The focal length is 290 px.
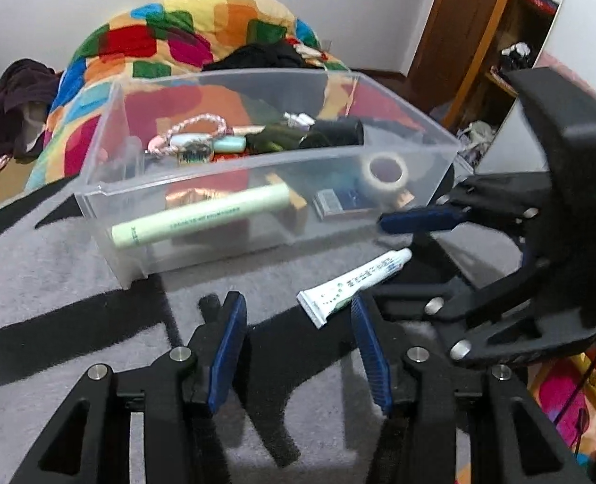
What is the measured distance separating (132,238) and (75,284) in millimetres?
67

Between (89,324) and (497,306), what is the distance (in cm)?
21.7

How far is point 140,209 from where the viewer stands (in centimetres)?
12.4

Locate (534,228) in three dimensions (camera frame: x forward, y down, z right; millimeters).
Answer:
(117, -5, 126)

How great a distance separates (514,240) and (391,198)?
6.41 inches

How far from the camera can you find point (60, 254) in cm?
15.2

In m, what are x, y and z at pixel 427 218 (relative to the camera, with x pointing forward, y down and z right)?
(0.174, -0.014, 0.084)

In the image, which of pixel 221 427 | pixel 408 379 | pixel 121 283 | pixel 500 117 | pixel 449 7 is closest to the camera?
pixel 408 379

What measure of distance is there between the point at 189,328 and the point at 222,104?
0.206 m

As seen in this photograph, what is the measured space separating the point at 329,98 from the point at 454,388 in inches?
11.82

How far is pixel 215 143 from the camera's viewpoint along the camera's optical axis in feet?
0.787

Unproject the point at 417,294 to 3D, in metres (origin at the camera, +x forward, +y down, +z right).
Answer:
(0.133, 0.026, 0.059)

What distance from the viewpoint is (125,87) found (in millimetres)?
192

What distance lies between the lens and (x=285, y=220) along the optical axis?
0.178m

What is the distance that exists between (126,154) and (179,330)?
15.8 centimetres

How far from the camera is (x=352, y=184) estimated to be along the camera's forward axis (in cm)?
17.7

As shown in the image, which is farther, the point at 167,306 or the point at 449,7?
the point at 449,7

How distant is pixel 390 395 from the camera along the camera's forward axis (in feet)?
0.220

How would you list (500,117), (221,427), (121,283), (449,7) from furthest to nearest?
(449,7) → (500,117) → (121,283) → (221,427)

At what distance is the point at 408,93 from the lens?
205.3 cm

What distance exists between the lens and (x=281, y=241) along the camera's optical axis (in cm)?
19.2

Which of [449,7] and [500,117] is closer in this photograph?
[500,117]
